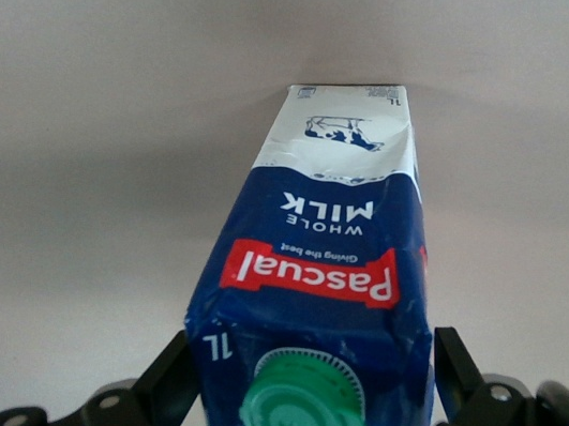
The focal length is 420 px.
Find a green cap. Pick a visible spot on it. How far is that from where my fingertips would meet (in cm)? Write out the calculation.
Where the fingertips would meet: pixel (318, 336), depth ≈ 16.4 cm
Green cap: pixel (305, 398), depth ≈ 10.4 cm
Forward = object depth - fingertip depth = 10.4 - 16.4 = -6.0 cm
Right of the fingertips ≈ 0.1 cm
Down from the fingertips ≈ -0.6 cm
Total distance = √(forward² + right² + down²) = √((-6.0)² + 0.1² + (-0.6)²) = 6.0 cm
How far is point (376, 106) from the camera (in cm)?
23.6
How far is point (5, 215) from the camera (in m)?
0.330
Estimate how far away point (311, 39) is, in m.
0.255
